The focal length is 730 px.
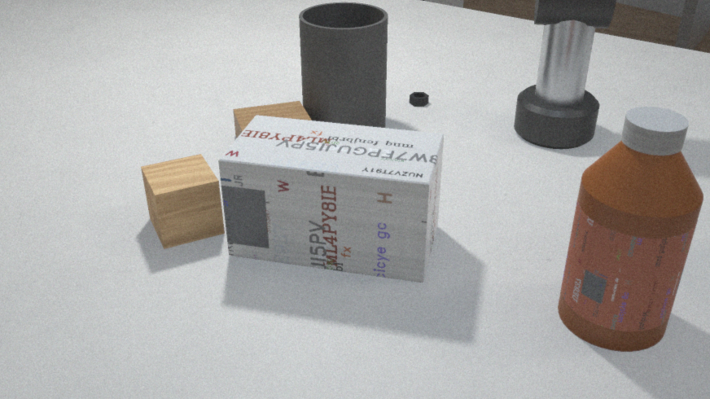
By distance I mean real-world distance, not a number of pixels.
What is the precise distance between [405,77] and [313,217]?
0.340 meters

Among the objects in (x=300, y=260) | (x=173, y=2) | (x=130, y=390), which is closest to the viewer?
(x=130, y=390)

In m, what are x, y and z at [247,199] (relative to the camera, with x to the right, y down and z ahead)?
(-0.068, 0.000, 0.459)

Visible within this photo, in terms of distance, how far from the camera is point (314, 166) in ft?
1.447

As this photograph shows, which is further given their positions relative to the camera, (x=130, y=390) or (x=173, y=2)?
(x=173, y=2)

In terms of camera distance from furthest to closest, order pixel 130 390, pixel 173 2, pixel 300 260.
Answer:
pixel 173 2, pixel 300 260, pixel 130 390

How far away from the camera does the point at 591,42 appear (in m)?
0.590

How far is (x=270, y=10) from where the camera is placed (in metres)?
0.957

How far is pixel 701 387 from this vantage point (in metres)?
0.386

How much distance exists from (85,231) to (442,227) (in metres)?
0.252

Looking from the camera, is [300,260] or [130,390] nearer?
[130,390]

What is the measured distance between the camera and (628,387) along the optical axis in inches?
15.18

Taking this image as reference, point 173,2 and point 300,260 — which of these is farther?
point 173,2

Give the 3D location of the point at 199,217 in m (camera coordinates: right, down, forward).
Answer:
(-0.105, 0.012, 0.494)

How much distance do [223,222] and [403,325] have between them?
15.4 cm

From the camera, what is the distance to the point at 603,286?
0.392m

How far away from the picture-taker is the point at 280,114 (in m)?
0.619

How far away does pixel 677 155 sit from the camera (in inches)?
14.44

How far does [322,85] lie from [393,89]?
0.467 ft

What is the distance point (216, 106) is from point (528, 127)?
29.2 cm

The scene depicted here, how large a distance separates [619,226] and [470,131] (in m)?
0.288

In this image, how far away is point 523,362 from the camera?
15.79 inches

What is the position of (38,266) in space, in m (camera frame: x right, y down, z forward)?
(-0.207, 0.044, 0.477)
